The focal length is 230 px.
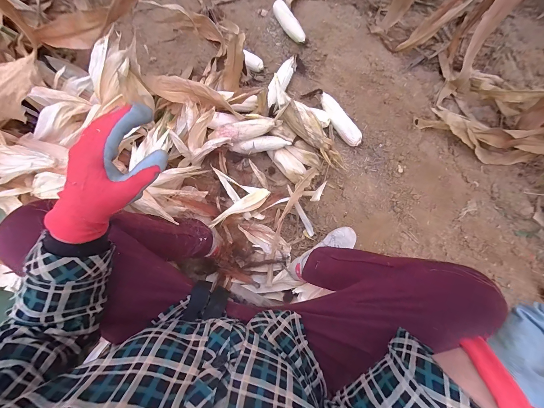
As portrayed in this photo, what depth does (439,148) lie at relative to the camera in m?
0.74

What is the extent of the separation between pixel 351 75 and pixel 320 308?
74.8 centimetres

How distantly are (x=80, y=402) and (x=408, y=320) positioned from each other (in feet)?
1.33

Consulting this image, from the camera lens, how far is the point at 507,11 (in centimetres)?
66.3

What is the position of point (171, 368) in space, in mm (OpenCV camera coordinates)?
(-104, 171, 240)

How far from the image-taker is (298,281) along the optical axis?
0.69 m

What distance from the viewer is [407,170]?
0.73 m

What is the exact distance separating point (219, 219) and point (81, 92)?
1.989ft

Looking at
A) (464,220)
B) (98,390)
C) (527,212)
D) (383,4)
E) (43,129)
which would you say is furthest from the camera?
(383,4)

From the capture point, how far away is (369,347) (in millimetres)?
358

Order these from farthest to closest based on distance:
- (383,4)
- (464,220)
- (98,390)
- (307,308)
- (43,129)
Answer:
(383,4) > (464,220) > (43,129) > (307,308) > (98,390)

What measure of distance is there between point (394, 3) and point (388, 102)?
427mm

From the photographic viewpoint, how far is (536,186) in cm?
78.7

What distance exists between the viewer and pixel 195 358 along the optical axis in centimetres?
26.0

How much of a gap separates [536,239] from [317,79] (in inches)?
34.44

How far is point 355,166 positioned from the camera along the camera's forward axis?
76.8cm

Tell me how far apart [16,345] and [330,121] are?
0.82 m

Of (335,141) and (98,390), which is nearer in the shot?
(98,390)

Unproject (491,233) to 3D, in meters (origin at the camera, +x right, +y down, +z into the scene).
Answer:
(0.620, 0.082, 0.653)

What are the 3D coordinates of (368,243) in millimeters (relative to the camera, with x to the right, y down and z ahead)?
(311, 129, 747)

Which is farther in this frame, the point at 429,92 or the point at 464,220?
the point at 429,92

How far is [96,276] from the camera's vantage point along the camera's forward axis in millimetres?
304

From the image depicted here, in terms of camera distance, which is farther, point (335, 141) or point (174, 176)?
point (335, 141)
